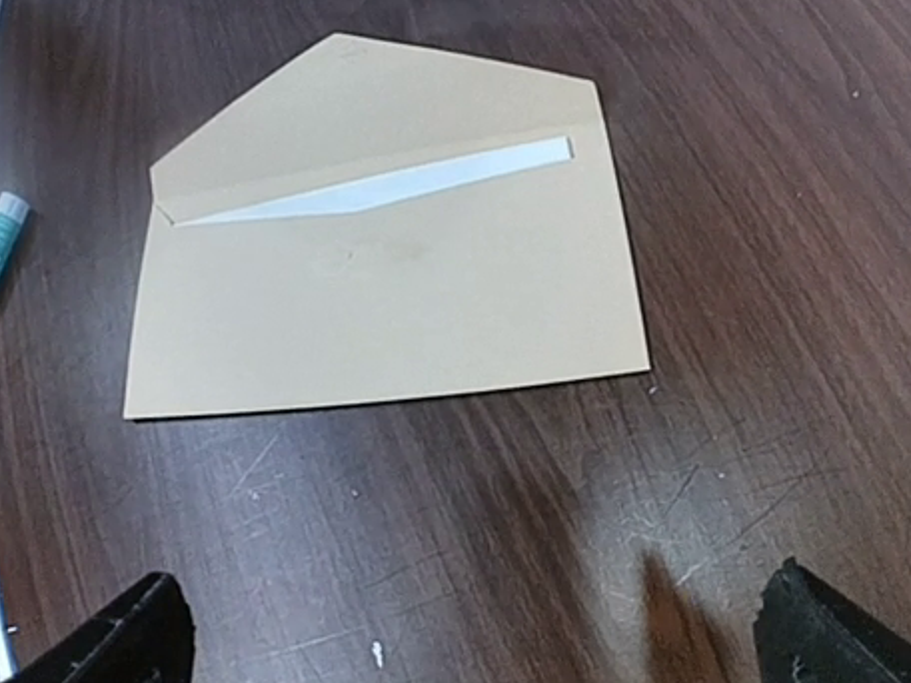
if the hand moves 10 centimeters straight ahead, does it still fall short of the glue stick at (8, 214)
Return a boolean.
true
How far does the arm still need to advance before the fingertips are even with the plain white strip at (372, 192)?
Estimated 8.5 inches.
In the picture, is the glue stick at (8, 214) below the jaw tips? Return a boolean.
False.
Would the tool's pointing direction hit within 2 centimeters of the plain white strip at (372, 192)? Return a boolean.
false
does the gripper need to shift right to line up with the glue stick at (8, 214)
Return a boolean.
false
